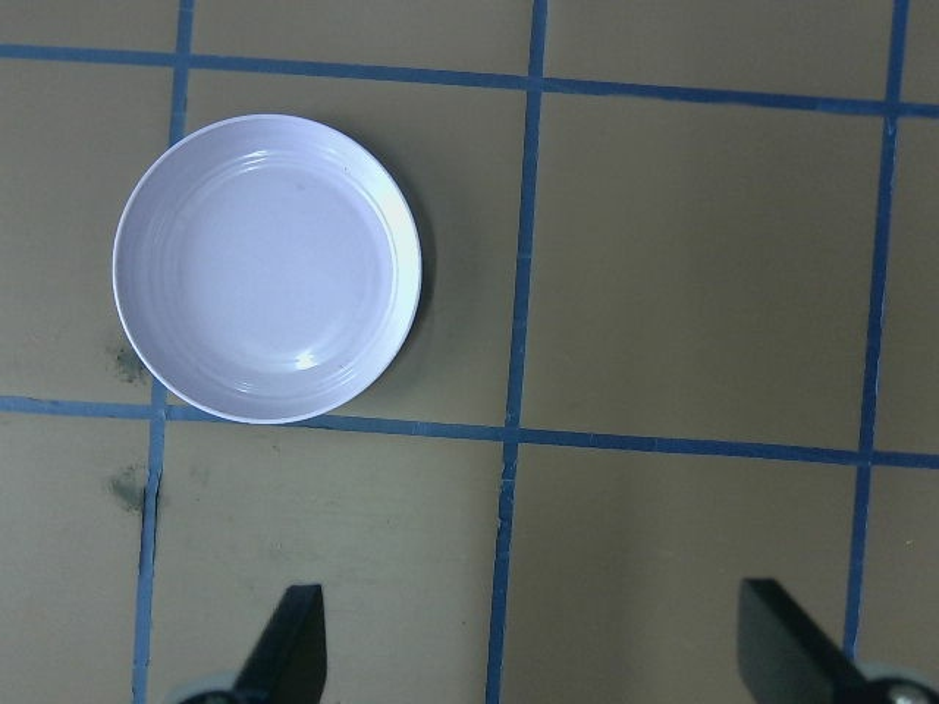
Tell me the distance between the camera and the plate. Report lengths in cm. 45.5cm
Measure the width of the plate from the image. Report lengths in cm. 19.7cm
